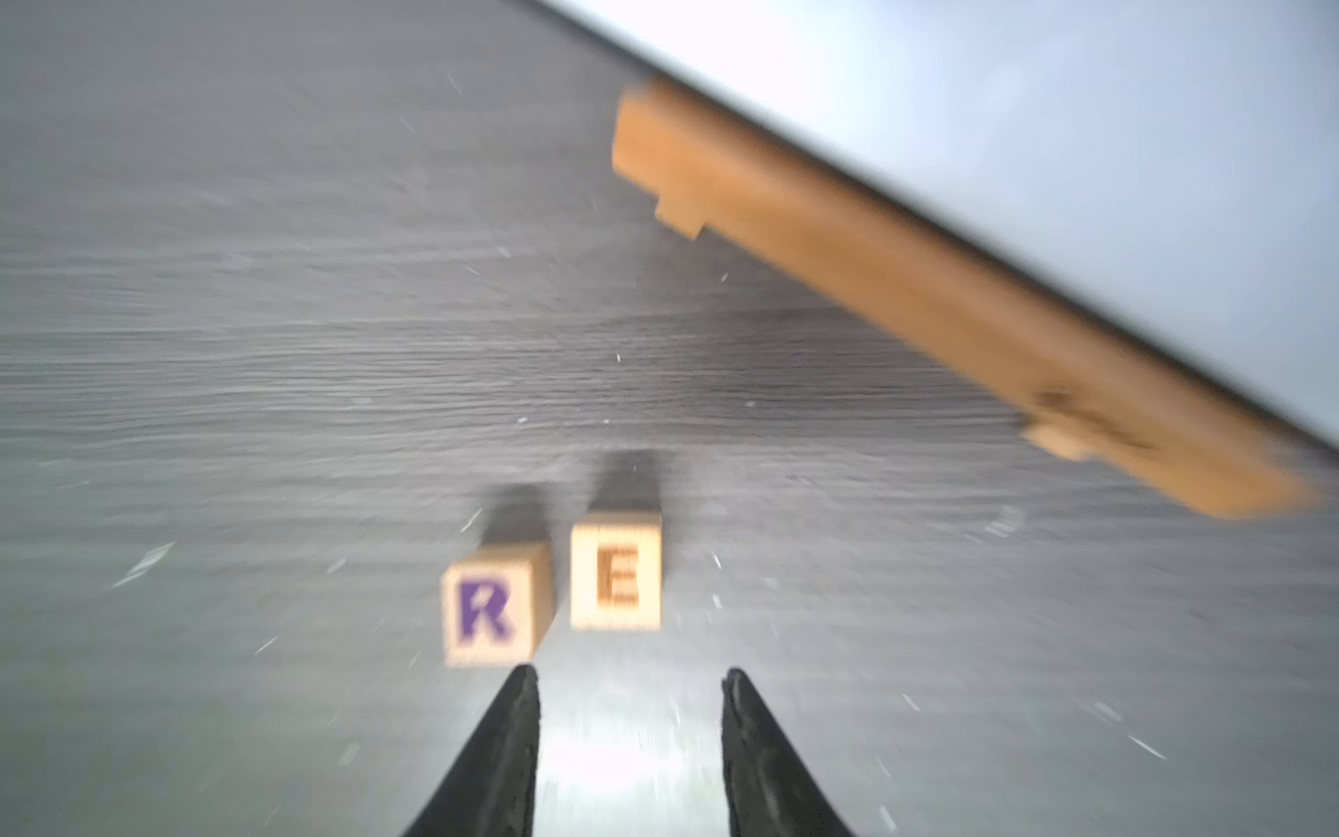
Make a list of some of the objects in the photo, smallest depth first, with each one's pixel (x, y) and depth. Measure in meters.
wooden letter block: [616, 556]; 0.160 m
wooden letter block: [498, 604]; 0.161 m

